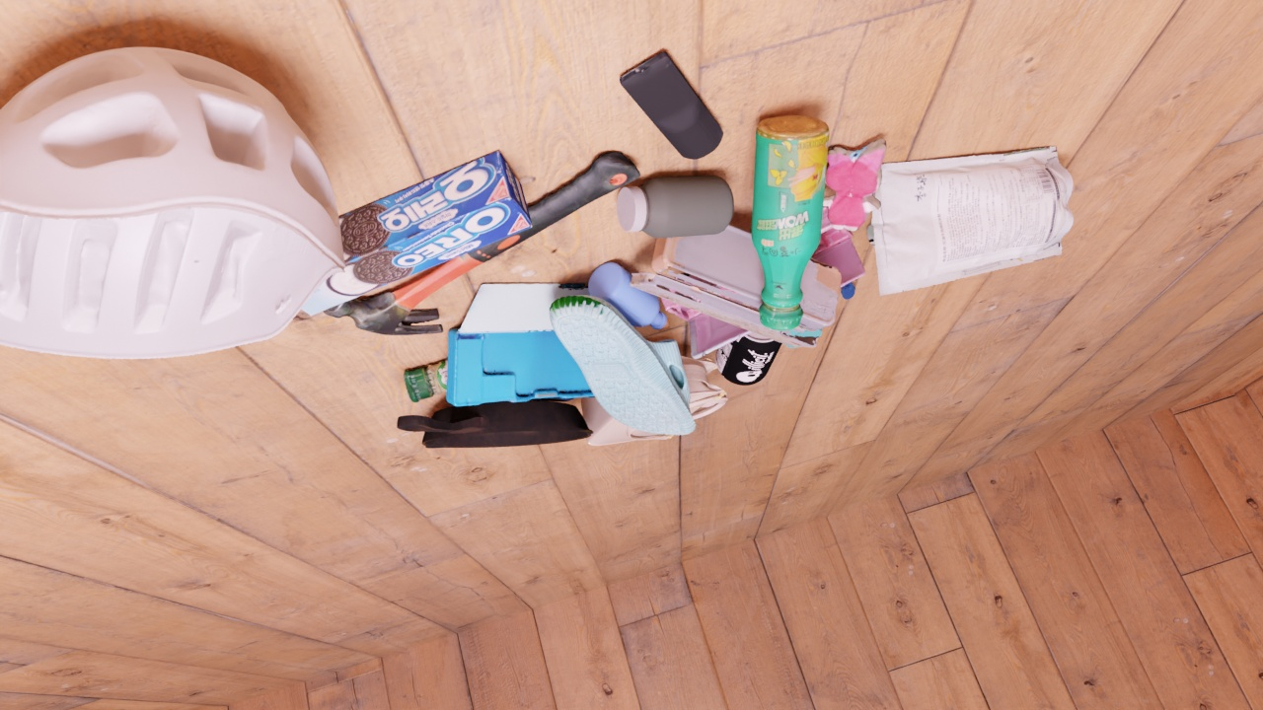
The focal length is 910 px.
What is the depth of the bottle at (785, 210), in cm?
88.7
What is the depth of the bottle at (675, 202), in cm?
89.5
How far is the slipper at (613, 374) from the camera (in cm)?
107.4
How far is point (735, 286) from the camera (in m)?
0.941
